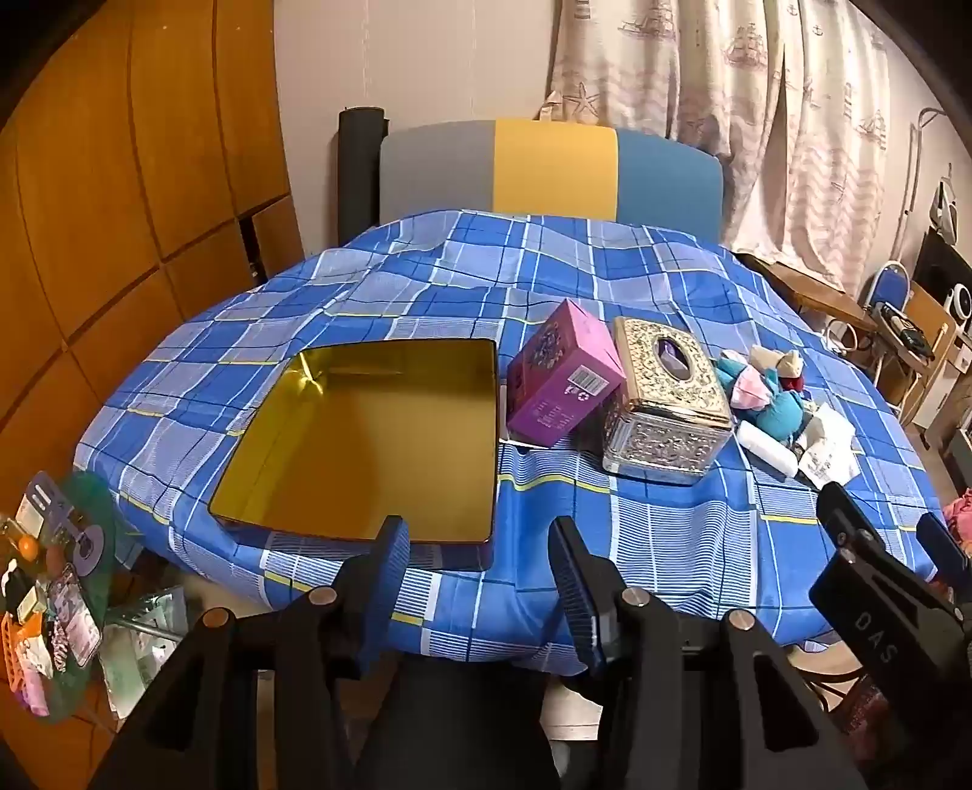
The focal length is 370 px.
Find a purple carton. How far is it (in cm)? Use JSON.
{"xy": [568, 366], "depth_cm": 31.6}
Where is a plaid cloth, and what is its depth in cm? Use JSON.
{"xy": [737, 538], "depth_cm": 29.5}
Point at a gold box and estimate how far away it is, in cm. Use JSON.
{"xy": [362, 434], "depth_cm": 41.8}
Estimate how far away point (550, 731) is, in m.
0.559
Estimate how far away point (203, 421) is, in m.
0.446
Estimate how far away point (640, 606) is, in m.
0.071
